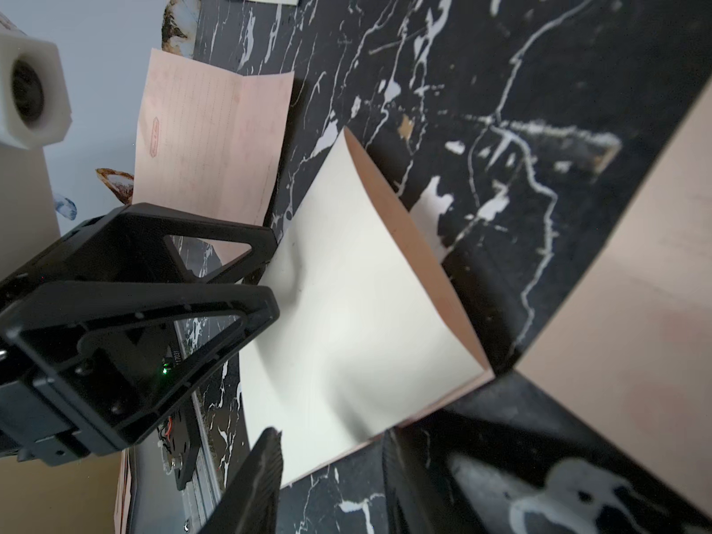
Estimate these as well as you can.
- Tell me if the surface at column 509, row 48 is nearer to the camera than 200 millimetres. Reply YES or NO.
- YES
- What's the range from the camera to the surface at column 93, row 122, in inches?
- 16.8 inches
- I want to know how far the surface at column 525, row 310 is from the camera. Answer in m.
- 0.077 metres
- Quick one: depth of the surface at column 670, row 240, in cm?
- 6.0 centimetres
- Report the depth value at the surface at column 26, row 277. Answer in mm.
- 101 millimetres
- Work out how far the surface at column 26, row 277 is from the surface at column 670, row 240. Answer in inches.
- 7.3 inches
